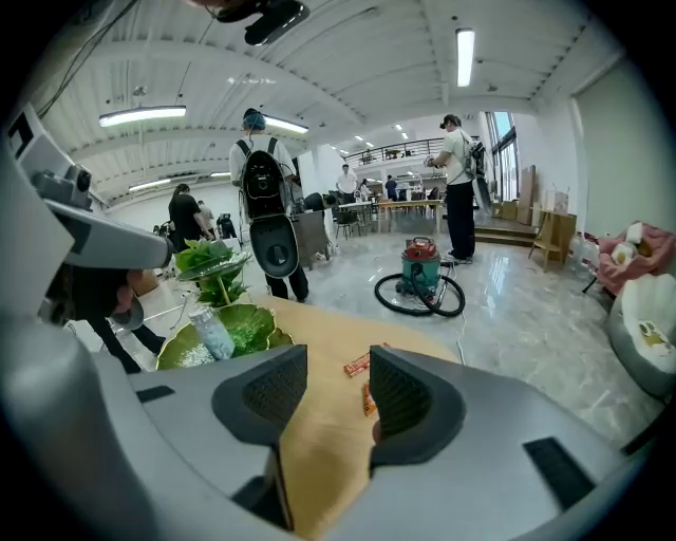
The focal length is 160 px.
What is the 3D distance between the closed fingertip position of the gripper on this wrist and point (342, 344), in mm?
313

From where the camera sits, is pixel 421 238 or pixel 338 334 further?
pixel 421 238

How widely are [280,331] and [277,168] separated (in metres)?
1.017

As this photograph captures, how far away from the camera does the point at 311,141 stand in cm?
382.9

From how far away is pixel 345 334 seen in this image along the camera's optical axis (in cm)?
42.0

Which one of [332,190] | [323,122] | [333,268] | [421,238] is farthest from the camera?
[332,190]

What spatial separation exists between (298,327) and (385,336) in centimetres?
25.9

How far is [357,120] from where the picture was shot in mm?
2847

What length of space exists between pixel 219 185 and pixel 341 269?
5613mm

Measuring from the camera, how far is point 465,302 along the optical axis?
103.0 centimetres

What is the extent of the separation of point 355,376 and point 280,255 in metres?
1.010

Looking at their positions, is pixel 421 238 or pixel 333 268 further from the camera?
pixel 333 268

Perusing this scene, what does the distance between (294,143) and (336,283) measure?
4.345 metres

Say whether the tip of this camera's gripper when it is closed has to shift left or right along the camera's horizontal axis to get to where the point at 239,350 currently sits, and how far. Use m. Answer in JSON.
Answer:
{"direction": "left", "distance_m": 0.141}

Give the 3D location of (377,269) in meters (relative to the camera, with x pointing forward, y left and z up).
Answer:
(1.895, -0.498, -0.005)

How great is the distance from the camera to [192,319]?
0.527 ft

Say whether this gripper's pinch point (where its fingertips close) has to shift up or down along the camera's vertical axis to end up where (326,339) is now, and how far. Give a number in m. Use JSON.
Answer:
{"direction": "down", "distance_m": 0.136}

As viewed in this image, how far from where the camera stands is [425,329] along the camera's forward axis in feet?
3.068

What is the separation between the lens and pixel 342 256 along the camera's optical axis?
256.8cm

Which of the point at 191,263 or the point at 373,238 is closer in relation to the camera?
the point at 191,263

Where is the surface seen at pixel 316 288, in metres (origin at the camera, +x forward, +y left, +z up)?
(1.683, 0.214, -0.207)

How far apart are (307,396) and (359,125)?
4.791 m

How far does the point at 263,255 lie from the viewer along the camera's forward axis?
3.540ft

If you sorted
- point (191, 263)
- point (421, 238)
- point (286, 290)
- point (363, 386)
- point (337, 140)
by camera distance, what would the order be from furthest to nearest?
point (337, 140), point (286, 290), point (421, 238), point (191, 263), point (363, 386)

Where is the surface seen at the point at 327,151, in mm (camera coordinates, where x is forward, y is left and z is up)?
(4421, 269, 3763)

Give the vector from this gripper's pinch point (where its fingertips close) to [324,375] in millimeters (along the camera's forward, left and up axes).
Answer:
(204, 18, -178)

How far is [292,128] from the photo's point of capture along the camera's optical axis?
2538 millimetres
